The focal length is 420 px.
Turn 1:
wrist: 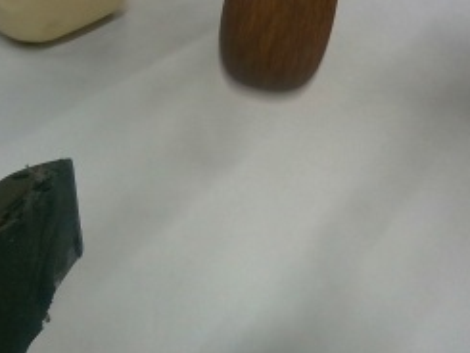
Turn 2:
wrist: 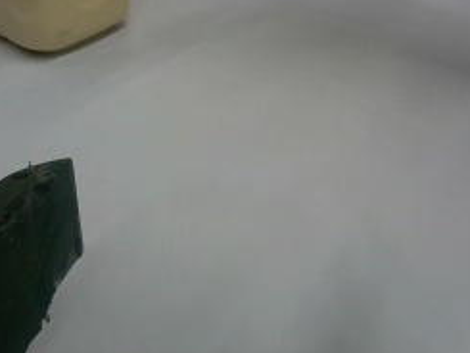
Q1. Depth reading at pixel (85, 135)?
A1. 21.1 centimeters

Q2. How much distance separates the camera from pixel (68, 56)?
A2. 25.6 centimeters

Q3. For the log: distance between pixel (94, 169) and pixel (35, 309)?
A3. 12.8 centimeters

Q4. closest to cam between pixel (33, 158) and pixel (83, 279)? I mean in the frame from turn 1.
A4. Pixel (83, 279)

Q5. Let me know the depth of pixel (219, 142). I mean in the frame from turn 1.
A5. 20.9 centimeters

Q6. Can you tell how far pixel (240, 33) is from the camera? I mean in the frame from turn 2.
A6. 29.5 centimeters

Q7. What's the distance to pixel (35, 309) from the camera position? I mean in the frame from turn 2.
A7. 7.3 centimeters

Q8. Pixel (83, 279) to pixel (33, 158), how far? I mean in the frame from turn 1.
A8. 6.5 centimeters

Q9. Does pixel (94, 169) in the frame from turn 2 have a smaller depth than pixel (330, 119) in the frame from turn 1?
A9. Yes

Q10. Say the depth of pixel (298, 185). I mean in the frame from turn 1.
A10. 19.9 centimeters

